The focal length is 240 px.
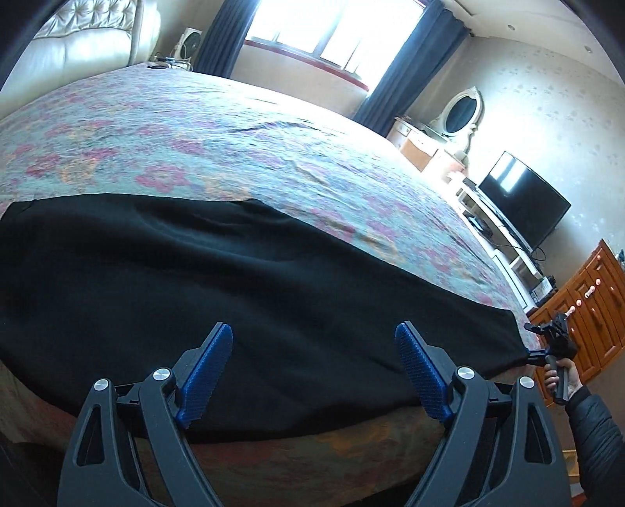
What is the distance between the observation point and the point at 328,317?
0.229m

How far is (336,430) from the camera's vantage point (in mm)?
157

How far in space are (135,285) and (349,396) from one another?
0.199m

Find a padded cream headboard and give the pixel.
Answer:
(78, 39)

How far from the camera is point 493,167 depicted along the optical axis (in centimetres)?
163.6

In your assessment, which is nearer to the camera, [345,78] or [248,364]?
[248,364]

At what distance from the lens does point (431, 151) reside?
6.954 feet

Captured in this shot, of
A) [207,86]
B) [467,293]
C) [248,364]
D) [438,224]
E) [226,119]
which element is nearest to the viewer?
[248,364]

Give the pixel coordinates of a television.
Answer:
(524,199)

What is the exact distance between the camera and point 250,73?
7.379 ft

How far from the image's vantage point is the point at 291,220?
10.93 inches

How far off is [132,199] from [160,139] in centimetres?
24.5

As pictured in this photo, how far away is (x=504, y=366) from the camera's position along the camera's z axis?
0.310 meters

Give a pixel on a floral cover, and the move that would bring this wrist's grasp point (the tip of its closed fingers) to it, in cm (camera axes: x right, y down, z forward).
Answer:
[234,137], offset (-17.3, -30.9, 32.8)

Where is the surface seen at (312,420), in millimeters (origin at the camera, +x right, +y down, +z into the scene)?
(0, 121, 151)

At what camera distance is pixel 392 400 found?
190mm

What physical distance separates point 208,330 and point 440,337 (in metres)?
0.287

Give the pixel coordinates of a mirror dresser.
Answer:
(461, 113)

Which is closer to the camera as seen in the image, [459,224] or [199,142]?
[199,142]

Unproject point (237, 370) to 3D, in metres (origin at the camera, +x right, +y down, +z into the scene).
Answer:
(-0.054, 0.079, 0.153)

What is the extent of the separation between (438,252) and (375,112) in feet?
9.928
